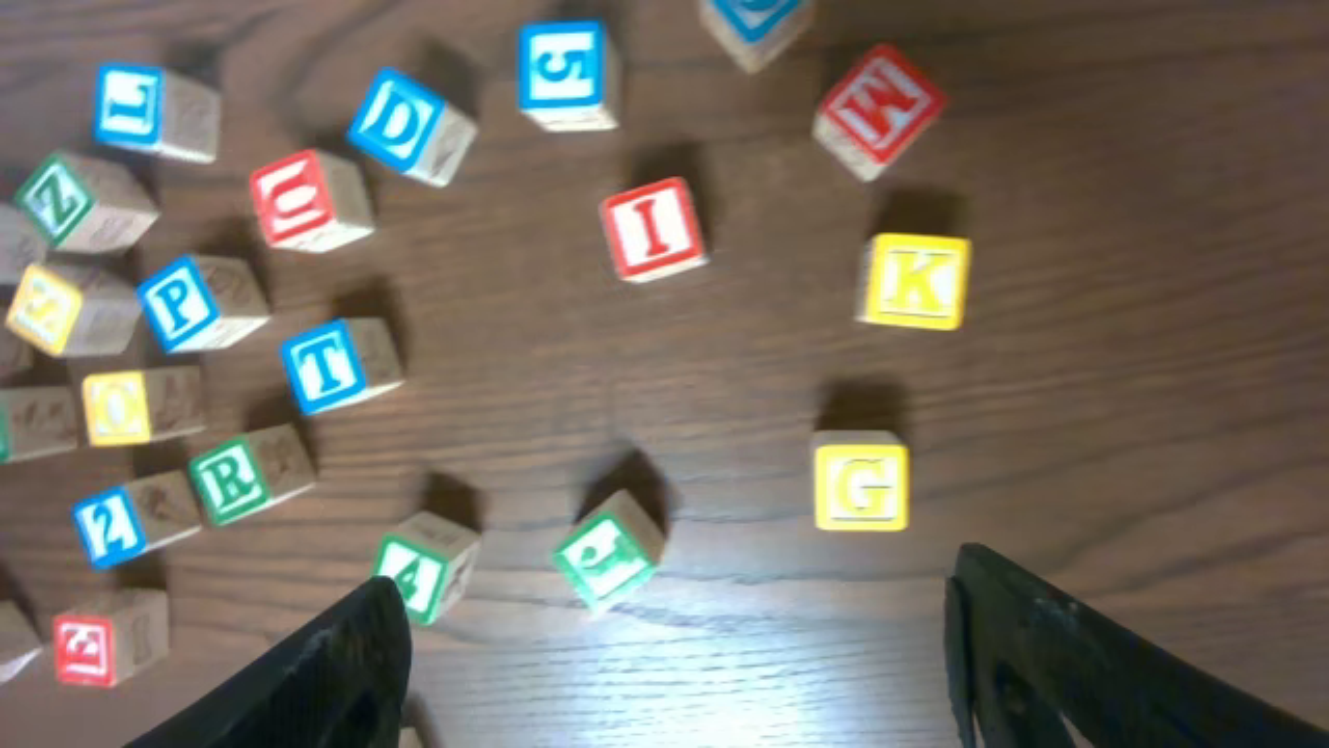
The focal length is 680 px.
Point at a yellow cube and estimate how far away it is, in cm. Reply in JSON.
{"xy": [916, 279], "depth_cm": 22.6}
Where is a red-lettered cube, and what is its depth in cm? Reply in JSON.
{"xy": [648, 217], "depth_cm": 23.9}
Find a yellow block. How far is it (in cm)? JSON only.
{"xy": [113, 391], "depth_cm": 28.1}
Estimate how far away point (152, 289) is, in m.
0.274
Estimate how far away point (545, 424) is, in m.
0.283
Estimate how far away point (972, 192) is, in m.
0.250
